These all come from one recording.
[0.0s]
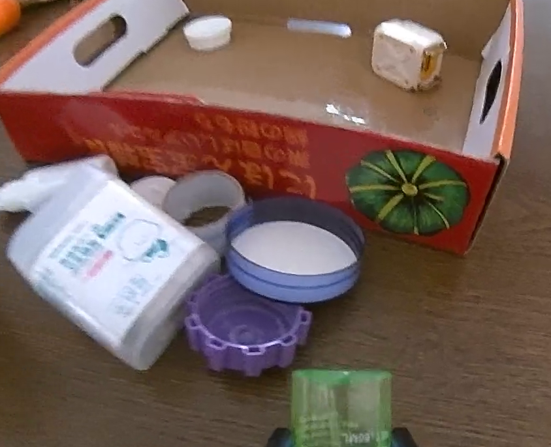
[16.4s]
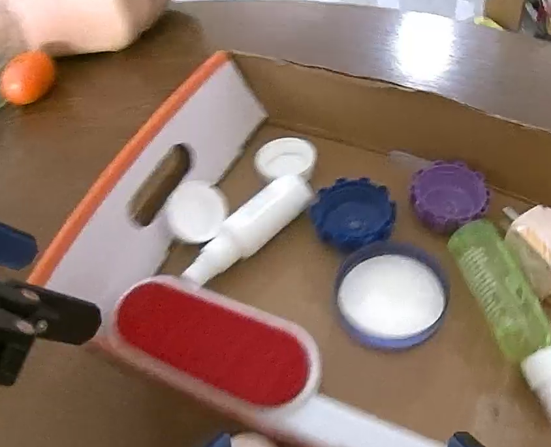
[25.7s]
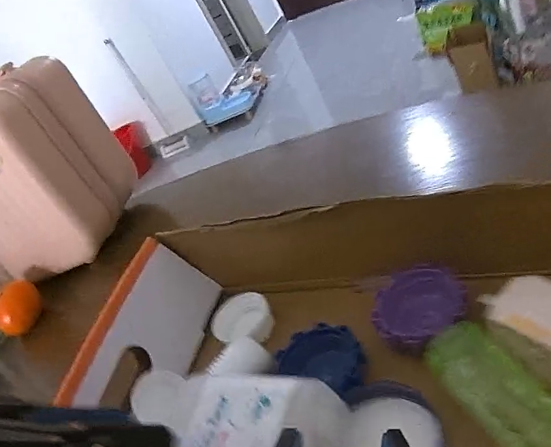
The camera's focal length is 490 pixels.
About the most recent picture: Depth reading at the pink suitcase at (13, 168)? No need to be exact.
About 45 cm.

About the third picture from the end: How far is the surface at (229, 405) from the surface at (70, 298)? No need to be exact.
About 9 cm.

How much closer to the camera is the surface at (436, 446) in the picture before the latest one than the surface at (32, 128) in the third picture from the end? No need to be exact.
9 cm.

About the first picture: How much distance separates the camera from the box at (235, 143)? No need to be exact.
About 25 cm.

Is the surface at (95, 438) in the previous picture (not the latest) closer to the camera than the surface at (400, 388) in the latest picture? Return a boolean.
False

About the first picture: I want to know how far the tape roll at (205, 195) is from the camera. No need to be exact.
About 27 cm.

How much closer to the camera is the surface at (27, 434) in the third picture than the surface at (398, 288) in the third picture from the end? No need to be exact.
9 cm.

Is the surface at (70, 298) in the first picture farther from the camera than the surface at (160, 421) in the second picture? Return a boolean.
False

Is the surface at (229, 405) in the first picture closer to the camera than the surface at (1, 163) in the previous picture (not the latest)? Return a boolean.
True

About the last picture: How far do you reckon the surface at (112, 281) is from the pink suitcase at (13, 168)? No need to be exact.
About 16 cm.

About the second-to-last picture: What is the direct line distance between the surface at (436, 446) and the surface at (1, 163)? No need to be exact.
About 47 cm.

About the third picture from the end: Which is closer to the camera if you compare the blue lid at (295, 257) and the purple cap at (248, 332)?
The purple cap.

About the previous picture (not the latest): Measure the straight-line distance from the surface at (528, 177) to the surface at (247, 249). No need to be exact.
About 20 cm.

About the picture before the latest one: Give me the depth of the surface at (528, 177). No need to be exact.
About 30 cm.

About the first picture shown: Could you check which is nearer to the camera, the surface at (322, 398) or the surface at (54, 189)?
The surface at (322, 398).

